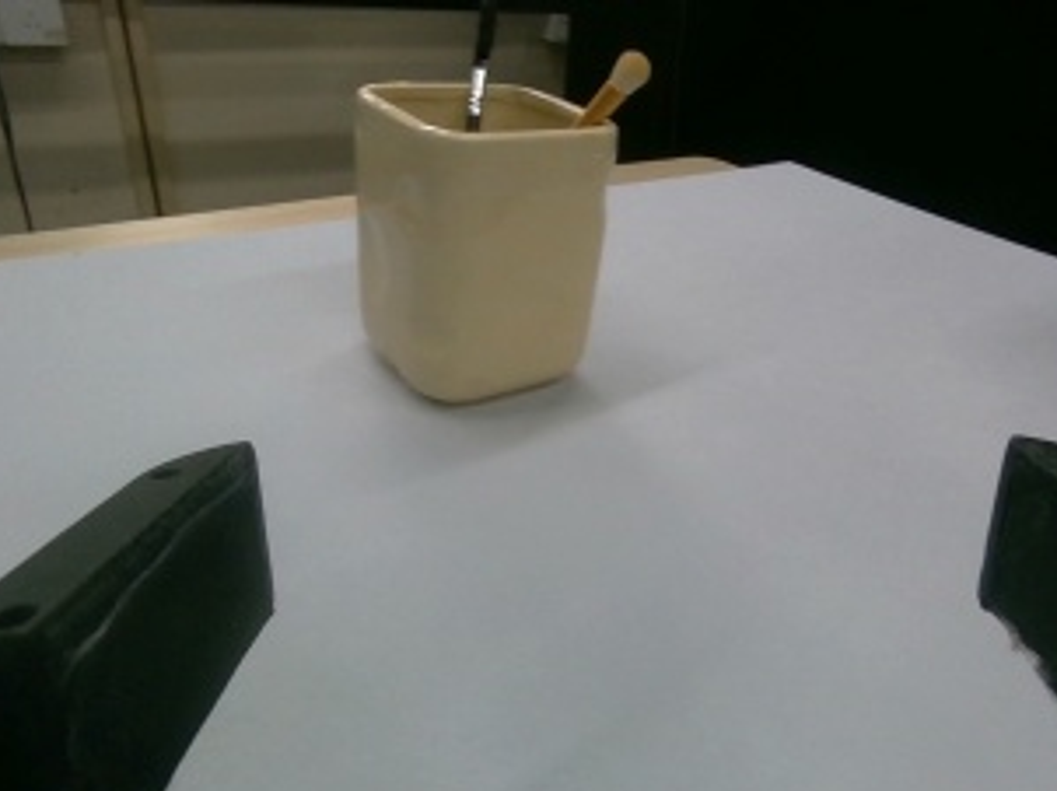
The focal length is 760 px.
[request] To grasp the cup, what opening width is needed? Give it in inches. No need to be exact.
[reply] 4 inches.
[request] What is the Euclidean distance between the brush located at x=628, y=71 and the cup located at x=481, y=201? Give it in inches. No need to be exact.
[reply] 3 inches.
